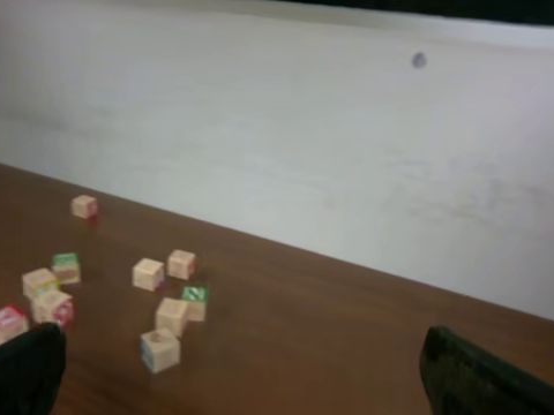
(1) Along the viewing direction, how far away is pixel (489, 48)? Tell me briefly.
Solution: Pixel (489, 48) is at a depth of 507 millimetres.
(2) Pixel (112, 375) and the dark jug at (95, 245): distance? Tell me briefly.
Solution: The camera can't see the dark jug from here.
(3) Do you think the pale wall at (337, 151) or pixel (28, 281) is closer to the camera? Use a full sentence.
Solution: Of pixel (28, 281) and the pale wall at (337, 151), the one nearer the lens is pixel (28, 281).
